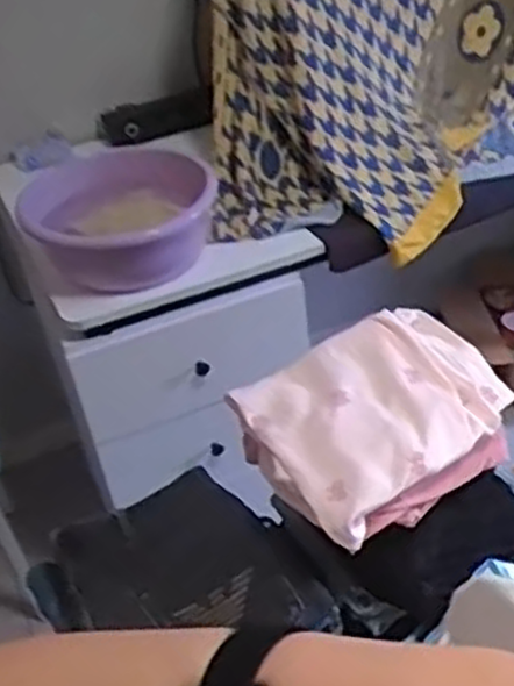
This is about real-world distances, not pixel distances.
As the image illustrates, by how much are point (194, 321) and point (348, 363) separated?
0.491m

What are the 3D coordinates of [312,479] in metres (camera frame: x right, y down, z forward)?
(0.058, 0.142, 0.929)

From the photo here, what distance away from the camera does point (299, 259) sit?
1485 millimetres

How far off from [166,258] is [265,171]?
12.30 inches

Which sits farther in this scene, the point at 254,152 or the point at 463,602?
the point at 254,152

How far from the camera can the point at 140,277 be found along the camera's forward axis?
4.581 feet

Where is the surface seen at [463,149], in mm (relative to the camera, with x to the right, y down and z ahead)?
(376, -353, 1628)

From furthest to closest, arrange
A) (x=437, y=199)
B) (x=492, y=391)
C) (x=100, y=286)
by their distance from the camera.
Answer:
1. (x=437, y=199)
2. (x=100, y=286)
3. (x=492, y=391)

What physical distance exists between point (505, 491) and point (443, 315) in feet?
4.218

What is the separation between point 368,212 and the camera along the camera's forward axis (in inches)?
59.20

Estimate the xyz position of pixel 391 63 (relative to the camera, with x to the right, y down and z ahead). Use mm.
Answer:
(246, -509, 1649)

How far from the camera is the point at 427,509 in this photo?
971 mm

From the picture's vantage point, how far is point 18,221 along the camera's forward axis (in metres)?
1.368

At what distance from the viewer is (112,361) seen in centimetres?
144.6

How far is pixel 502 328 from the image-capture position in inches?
90.07

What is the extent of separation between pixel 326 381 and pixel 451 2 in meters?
0.991

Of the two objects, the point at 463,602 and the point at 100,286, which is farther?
the point at 100,286

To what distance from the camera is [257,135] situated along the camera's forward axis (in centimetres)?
159.9

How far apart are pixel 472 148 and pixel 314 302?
422mm

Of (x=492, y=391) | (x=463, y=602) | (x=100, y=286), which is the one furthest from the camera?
(x=100, y=286)

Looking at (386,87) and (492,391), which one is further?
(386,87)

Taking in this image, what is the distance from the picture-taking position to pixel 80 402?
151.9cm

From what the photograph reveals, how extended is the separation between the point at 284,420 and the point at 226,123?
77.1 centimetres
